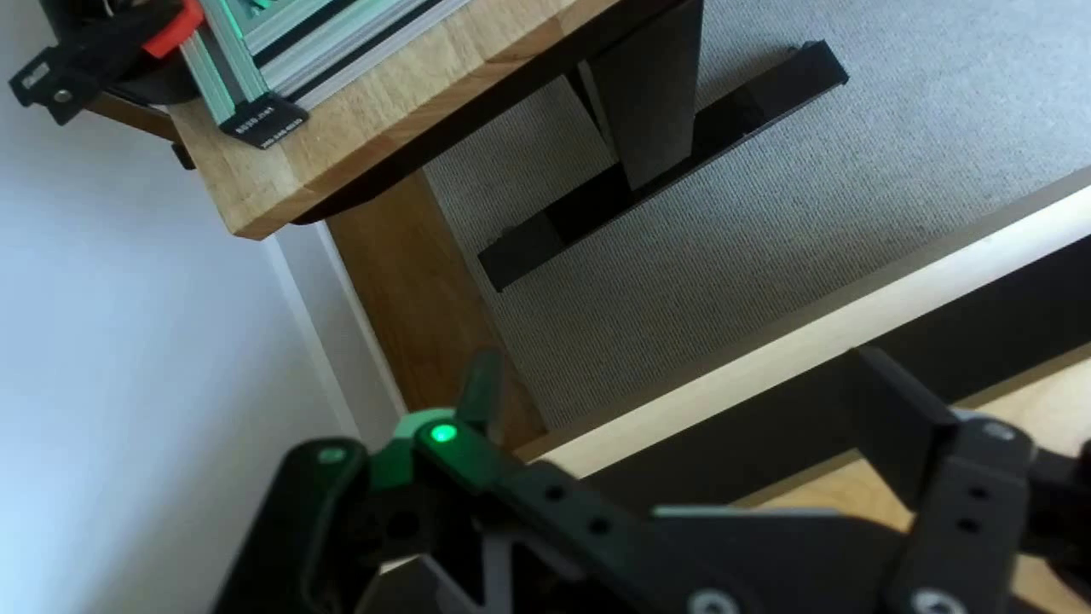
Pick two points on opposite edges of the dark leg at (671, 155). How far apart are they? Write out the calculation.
True size ≈ 61.3 cm
Edges: (484, 269), (835, 57)
Size in the image = sqrt((835 - 484)^2 + (269 - 57)^2) = 410 px
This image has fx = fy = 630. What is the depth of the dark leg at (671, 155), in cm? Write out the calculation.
Depth = focal length * true size / size in the image = 630 * 61.3 / 410 = 94.2 cm
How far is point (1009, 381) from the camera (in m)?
0.294
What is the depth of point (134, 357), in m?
0.664
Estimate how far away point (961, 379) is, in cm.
32.6
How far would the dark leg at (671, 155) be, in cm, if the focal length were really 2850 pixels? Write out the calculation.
Depth = focal length * true size / size in the image = 2850 * 61.3 / 410 = 426.1 cm
